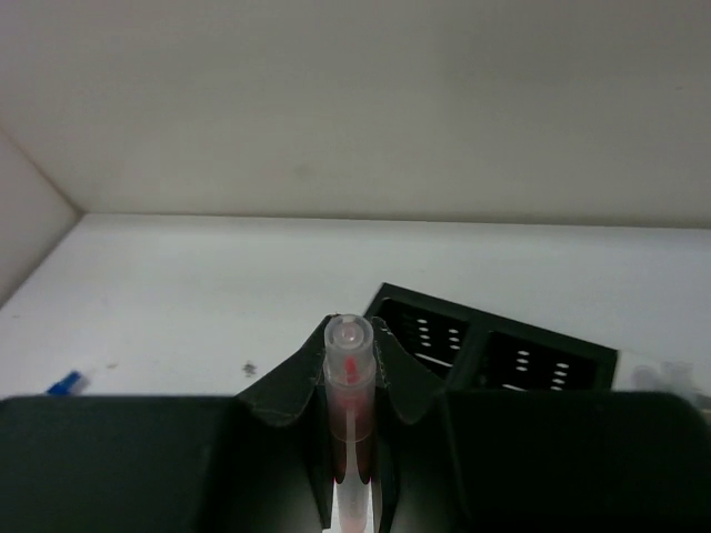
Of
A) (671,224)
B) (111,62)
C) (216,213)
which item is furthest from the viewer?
(216,213)

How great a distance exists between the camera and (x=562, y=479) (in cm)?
3.0

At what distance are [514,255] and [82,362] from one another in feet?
1.90

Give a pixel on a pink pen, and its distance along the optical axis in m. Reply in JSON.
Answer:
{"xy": [351, 383], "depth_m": 0.094}

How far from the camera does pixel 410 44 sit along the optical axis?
440 mm

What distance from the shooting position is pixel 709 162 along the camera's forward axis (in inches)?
17.67

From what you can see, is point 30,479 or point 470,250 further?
point 470,250

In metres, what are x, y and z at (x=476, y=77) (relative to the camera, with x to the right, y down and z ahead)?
(0.128, -0.193, 0.447)

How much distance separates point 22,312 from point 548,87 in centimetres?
79.6

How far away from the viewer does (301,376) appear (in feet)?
0.30

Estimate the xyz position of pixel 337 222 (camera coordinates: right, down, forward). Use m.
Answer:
(-0.022, -0.062, 0.653)

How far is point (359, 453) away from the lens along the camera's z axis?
105mm

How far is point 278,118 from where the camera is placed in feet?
1.80

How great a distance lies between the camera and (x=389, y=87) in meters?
0.48

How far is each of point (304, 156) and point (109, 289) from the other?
14.58 inches

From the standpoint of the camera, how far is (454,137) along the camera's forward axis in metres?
0.51

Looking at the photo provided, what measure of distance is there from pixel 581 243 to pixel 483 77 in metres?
0.23

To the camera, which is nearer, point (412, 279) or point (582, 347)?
point (582, 347)
